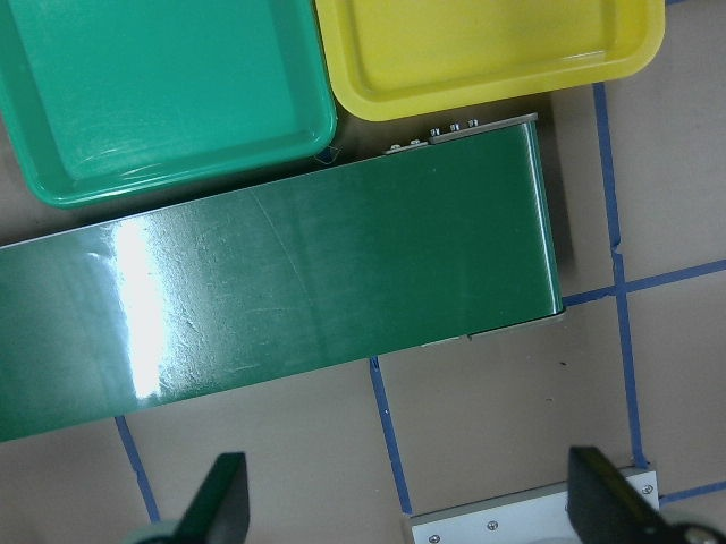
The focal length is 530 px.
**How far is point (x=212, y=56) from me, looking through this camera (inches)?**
The depth is 16.6 in.

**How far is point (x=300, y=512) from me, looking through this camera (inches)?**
The depth is 20.7 in.

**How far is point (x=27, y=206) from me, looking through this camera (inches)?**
The depth is 17.5 in.

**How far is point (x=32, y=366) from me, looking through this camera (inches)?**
The depth is 15.9 in.

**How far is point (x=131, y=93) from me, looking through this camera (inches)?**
The depth is 16.7 in.

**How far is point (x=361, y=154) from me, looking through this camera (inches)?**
The depth is 17.6 in.

